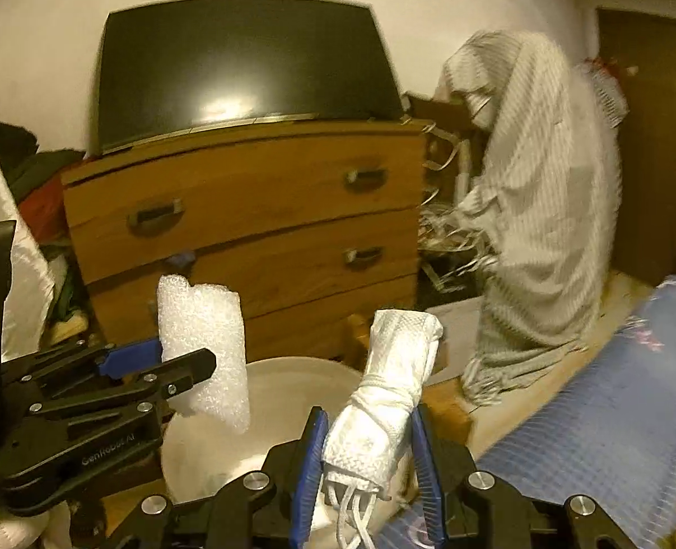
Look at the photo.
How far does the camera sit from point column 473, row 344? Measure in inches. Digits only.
40.7
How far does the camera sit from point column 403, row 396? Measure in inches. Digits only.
4.4
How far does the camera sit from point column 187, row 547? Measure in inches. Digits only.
2.2
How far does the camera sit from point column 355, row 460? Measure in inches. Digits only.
3.8
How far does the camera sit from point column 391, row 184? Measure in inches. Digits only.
29.4
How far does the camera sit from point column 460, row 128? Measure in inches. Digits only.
47.5
